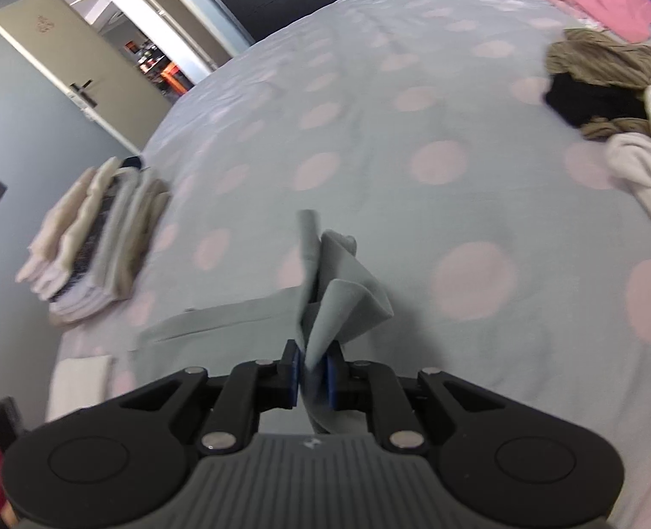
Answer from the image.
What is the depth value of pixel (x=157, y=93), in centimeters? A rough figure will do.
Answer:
Roughly 213 centimeters from the viewpoint.
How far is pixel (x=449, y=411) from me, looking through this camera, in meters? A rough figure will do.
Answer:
The camera is 0.06 meters from pixel (x=449, y=411).
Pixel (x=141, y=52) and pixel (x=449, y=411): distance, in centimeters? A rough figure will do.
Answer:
About 501 centimeters apart.
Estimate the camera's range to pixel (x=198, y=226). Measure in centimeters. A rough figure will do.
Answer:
Roughly 51 centimeters.
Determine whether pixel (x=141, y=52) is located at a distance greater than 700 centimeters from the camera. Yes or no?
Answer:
no
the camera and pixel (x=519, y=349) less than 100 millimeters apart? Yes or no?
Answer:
no
